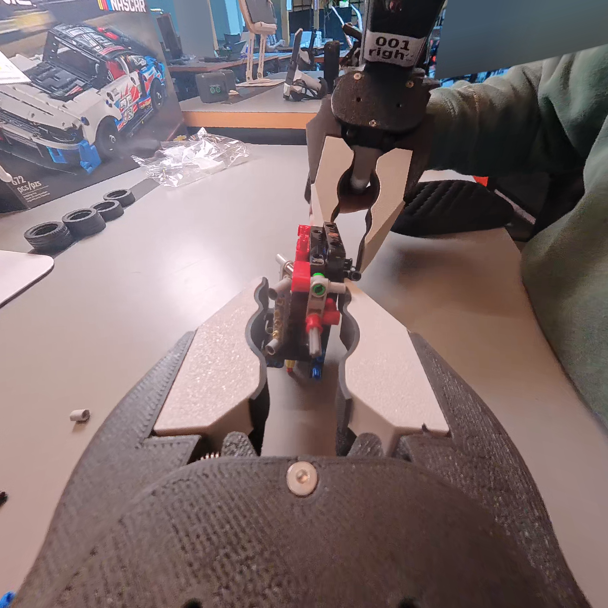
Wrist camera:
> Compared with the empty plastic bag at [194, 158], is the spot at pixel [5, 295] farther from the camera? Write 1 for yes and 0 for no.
0
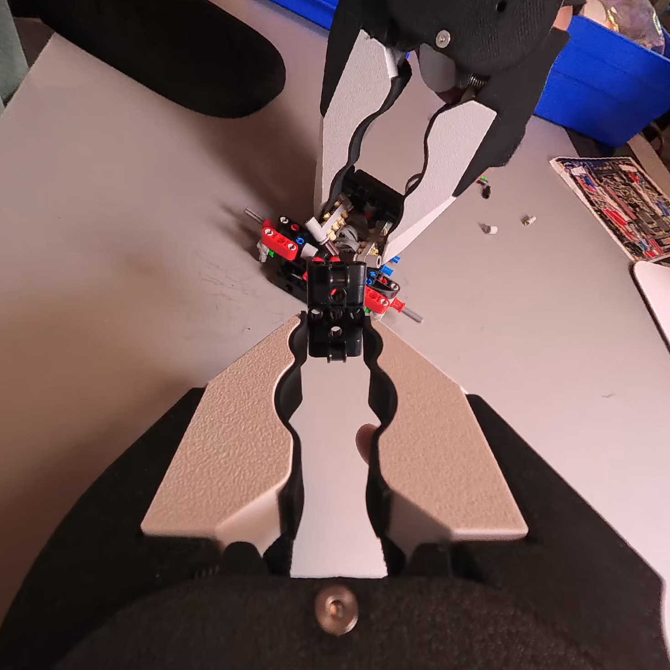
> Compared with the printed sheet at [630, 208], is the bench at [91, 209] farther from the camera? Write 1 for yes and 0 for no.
0
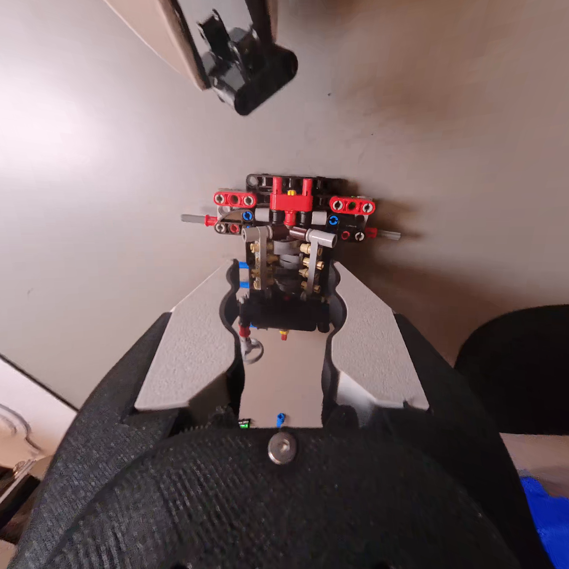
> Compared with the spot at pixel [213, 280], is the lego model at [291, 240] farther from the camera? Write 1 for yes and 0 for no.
1
